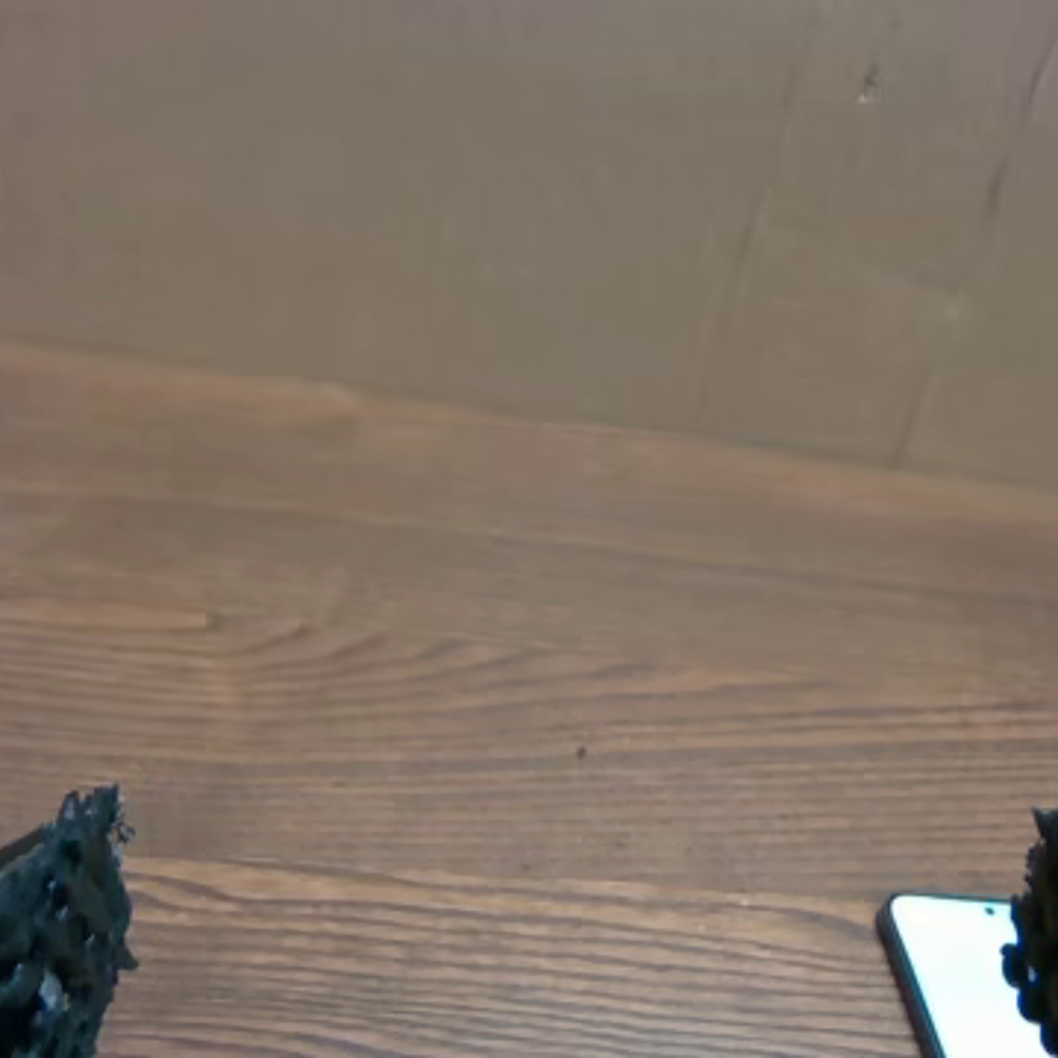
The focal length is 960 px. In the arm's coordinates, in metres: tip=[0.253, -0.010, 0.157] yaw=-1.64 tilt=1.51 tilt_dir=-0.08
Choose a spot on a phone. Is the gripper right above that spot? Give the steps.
Phone: at (944, 930)
Going straight down, the gripper lands: below the image
Error right in the image ≈ 0.154 m
Error up in the image ≈ 0.140 m
Image right, in the arm's axes = (cos(yaw), sin(yaw)) = (cos(-1.64), sin(-1.64)) = (-0.069, -0.998)
Image up, in the arm's axes = (-sin(yaw), cos(yaw)) = (0.998, -0.069)
Move = error right × image right + error up × image up = 0.154 × (-0.069, -0.998) + 0.140 × (0.998, -0.069) = (0.129, -0.163) m
Target = tip + move = (0.253, -0.010) + (0.129, -0.163) = (0.382, -0.173) m
Length of the move = √(0.129² + (-0.163)²) = 0.208 m
Lined up (within 0.02 m)? 0.208 ≥ 0.02, so no
